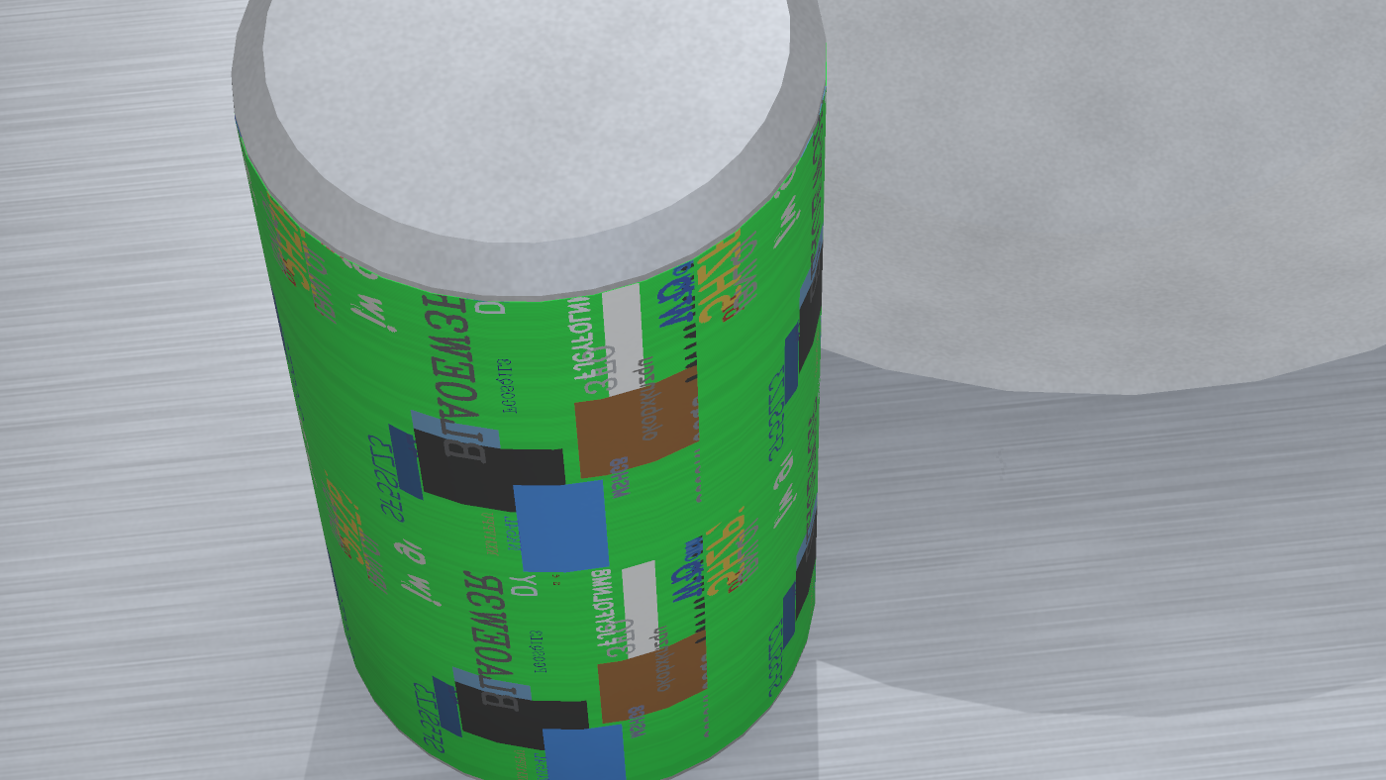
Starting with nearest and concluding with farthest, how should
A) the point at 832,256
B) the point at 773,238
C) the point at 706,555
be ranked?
1. the point at 773,238
2. the point at 706,555
3. the point at 832,256

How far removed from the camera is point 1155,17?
1.678 feet

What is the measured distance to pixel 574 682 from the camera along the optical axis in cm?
41.0

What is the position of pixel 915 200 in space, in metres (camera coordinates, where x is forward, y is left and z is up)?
(0.492, -0.034, 0.029)

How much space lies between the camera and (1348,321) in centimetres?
45.6

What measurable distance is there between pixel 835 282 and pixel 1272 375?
0.064 m

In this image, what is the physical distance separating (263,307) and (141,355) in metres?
0.020

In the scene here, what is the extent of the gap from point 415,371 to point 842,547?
11.9 centimetres

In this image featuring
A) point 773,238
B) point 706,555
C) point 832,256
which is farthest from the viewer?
point 832,256

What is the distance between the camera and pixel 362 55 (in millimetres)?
356

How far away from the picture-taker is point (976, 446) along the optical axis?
471mm

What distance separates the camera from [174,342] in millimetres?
485

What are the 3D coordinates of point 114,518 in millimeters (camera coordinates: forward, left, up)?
(467, 83, -18)

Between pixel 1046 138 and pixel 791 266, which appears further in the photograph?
pixel 1046 138

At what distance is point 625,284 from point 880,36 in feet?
0.579

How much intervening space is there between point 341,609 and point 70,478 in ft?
0.180

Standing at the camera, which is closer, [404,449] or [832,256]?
[404,449]

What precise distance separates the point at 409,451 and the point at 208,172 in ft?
0.468

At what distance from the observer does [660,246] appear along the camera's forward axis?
344mm

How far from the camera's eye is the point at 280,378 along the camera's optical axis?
481 millimetres

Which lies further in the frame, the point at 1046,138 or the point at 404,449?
the point at 1046,138

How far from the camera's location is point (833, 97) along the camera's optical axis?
0.504 meters

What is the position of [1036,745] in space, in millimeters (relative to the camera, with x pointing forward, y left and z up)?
(444, -47, -49)
